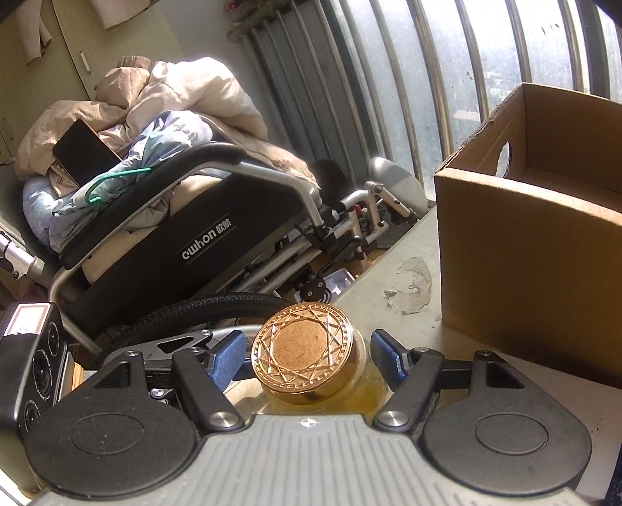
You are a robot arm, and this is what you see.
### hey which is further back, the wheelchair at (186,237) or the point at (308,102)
the point at (308,102)

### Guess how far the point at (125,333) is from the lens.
33.3cm

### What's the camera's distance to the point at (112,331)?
36.6cm

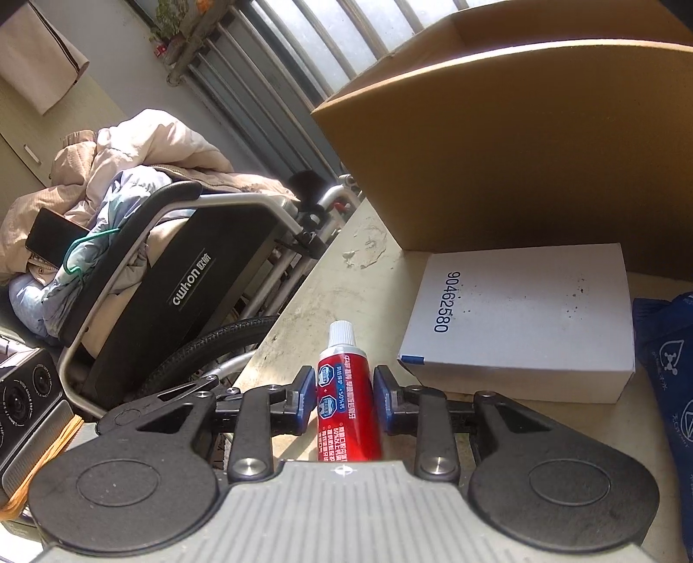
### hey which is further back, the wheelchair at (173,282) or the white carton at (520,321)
the wheelchair

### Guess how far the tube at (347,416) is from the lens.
11.2cm

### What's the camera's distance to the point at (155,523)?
3.6cm

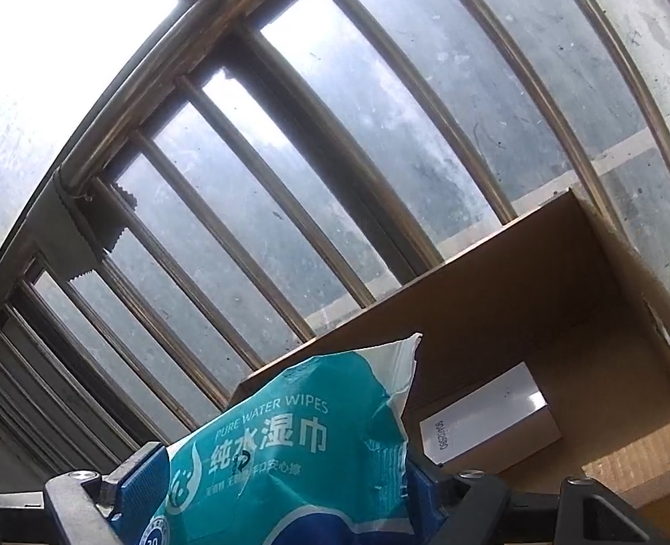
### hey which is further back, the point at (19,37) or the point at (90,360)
the point at (90,360)

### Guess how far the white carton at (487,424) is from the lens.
31.7cm

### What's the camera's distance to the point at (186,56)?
59.6cm

